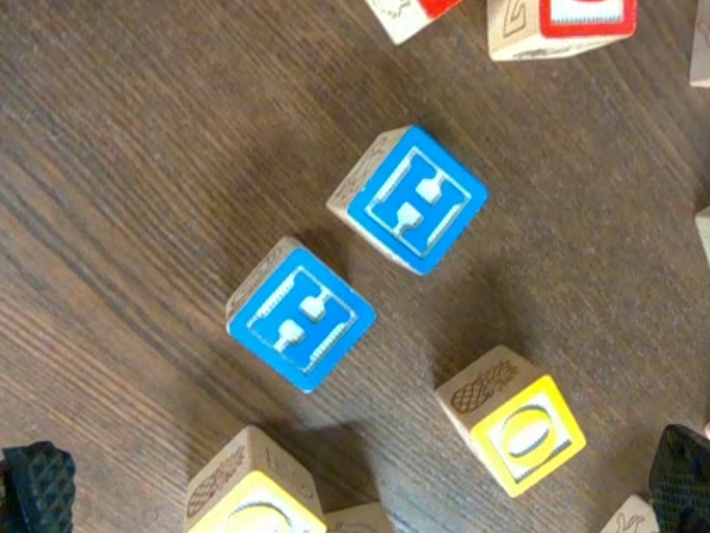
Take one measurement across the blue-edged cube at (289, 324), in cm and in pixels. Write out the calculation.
Real size ≈ 3.0 cm
Edge pixels: (261, 358), (334, 272)
Size in pixels = √((334 − 261)² + (358 − 272)²) = 113 px
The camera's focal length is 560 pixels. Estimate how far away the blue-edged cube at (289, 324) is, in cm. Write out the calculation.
Distance from the camera = focal length × real size ÷ size in pixels = 560 × 3.0 ÷ 113 = 14.9 cm
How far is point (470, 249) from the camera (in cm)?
18.8
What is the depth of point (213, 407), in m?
0.180
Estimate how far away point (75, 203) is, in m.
0.161
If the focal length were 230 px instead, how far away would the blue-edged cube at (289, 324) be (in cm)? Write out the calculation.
Distance from the camera = focal length × real size ÷ size in pixels = 230 × 3.0 ÷ 113 = 6.1 cm
